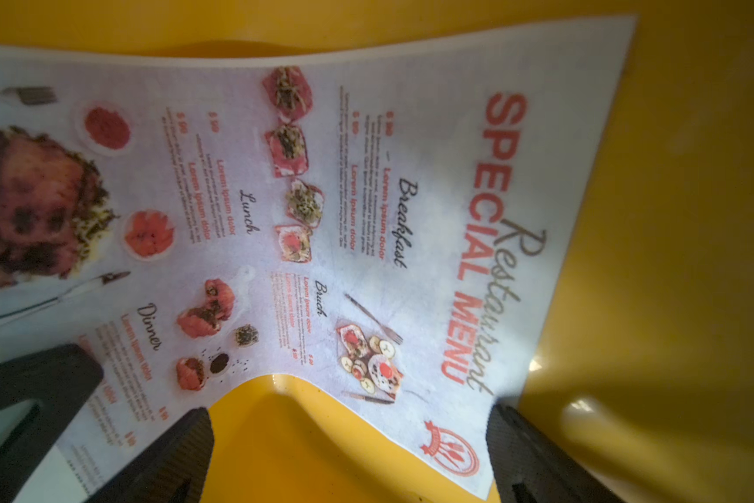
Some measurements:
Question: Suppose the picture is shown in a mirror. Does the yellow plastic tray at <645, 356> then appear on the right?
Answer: No

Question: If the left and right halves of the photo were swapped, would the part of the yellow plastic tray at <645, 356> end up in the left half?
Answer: Yes

